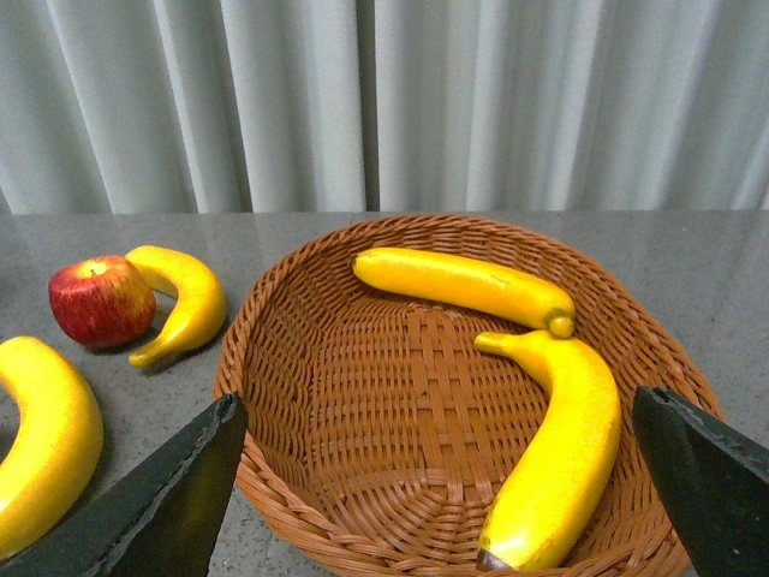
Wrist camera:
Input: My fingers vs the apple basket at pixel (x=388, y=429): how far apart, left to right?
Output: left: 6 mm
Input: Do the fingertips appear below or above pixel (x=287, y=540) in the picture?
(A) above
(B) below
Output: A
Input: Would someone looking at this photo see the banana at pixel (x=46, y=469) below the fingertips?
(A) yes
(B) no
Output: A
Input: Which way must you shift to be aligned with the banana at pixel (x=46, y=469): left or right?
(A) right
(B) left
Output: B
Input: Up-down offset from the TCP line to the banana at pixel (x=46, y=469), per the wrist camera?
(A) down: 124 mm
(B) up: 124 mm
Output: A
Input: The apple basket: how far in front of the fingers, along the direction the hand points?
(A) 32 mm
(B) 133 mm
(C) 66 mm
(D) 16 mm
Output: B
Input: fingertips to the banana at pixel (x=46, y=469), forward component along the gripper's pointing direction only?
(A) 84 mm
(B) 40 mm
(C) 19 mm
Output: A
